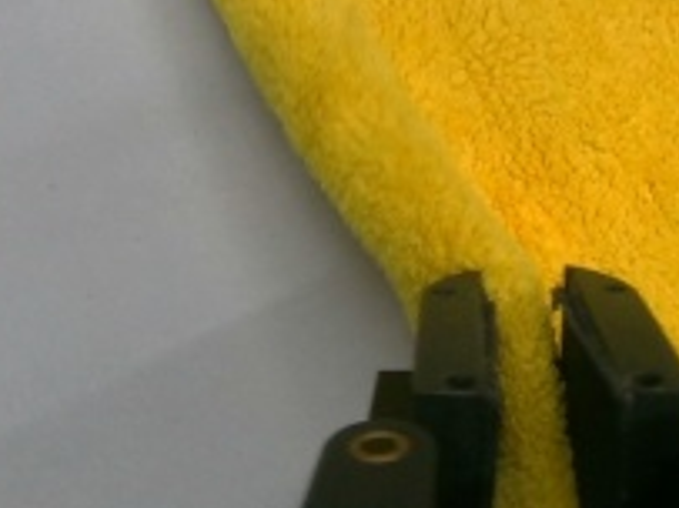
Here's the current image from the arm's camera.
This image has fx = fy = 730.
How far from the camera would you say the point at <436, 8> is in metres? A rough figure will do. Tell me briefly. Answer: About 0.15 metres.
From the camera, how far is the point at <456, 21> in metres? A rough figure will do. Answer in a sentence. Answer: It's 0.15 metres away.
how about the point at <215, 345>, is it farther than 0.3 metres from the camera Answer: Nope.
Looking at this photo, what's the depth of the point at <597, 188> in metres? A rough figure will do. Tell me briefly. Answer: Close to 0.13 metres.
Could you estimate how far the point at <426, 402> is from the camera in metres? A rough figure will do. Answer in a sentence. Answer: I'd estimate 0.07 metres.
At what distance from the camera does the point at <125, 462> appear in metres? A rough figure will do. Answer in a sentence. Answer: The point at <125, 462> sits about 0.12 metres away.
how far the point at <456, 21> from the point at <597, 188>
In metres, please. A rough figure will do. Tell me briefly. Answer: About 0.05 metres apart.
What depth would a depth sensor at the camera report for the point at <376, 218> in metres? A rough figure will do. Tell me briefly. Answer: Depth: 0.11 metres.
